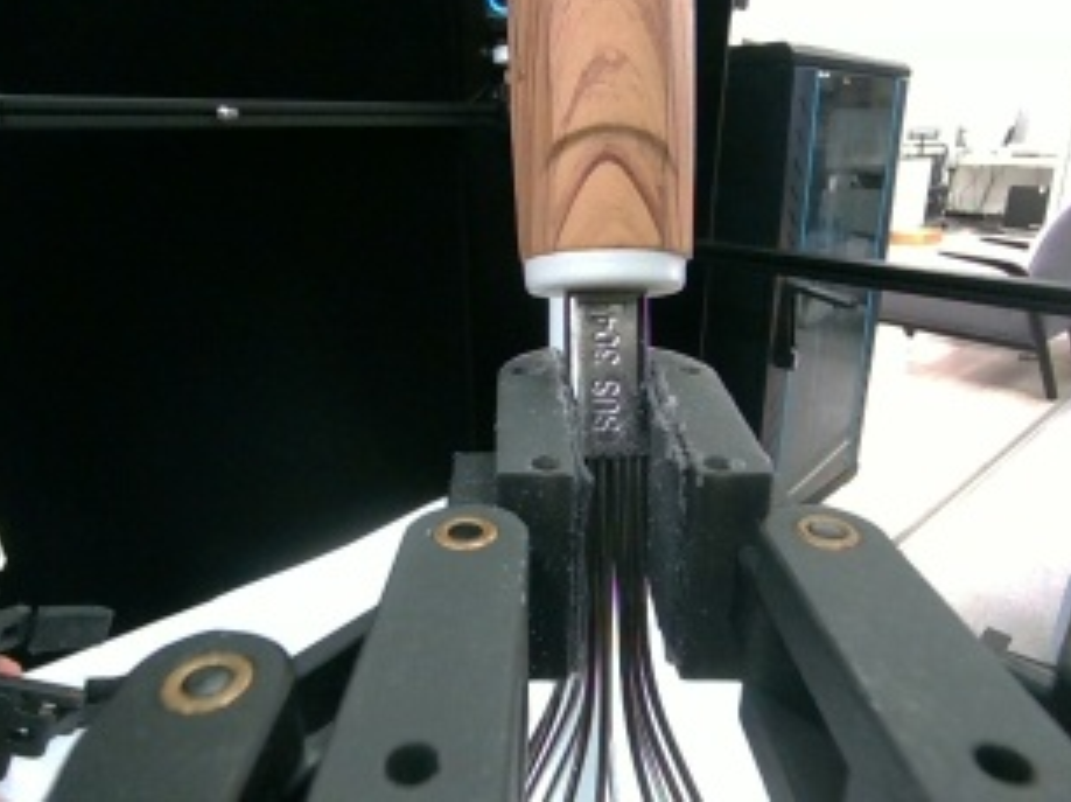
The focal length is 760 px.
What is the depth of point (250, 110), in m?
1.085
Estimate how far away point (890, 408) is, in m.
2.971
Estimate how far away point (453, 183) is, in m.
1.413
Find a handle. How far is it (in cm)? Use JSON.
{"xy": [600, 12], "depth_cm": 9.0}
